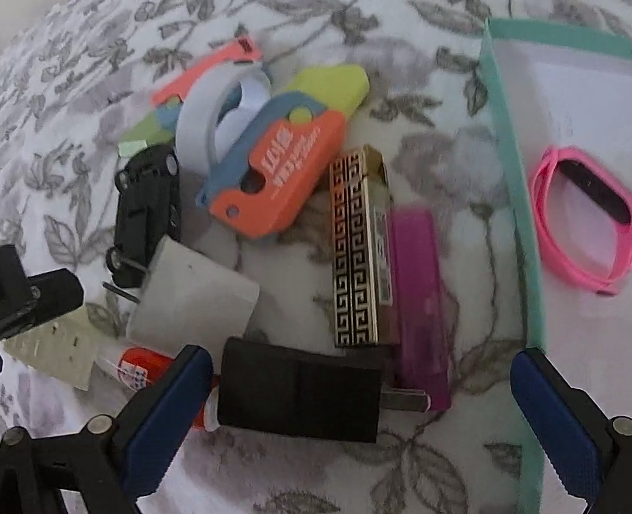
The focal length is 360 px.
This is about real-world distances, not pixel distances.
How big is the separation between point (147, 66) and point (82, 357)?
0.210 m

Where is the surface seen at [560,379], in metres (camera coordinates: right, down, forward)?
(0.065, 0.035, 0.077)

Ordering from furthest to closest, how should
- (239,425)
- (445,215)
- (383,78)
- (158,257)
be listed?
(383,78) → (445,215) → (158,257) → (239,425)

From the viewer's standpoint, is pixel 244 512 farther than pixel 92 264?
No

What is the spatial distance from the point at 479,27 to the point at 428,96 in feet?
0.241

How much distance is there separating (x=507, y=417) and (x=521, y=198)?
0.291ft

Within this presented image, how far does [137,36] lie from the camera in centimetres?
25.6

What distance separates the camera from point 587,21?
15.9 centimetres

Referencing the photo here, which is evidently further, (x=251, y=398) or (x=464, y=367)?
(x=464, y=367)

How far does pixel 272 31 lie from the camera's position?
207 mm

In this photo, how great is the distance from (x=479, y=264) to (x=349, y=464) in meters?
0.099

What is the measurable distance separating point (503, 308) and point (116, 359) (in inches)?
6.82

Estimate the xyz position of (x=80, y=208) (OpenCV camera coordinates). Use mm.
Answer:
(-160, -30, 204)

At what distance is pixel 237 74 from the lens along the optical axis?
0.144 metres

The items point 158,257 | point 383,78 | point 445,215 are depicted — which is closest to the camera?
point 158,257

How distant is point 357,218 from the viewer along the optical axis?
137mm

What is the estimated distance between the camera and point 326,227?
159 millimetres

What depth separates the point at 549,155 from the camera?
0.405 ft

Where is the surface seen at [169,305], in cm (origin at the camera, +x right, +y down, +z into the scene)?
(-5.4, 1.8, 12.3)

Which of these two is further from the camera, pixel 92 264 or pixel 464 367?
pixel 92 264

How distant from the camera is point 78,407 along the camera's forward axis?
16.2cm

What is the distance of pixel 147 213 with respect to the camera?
0.156 metres
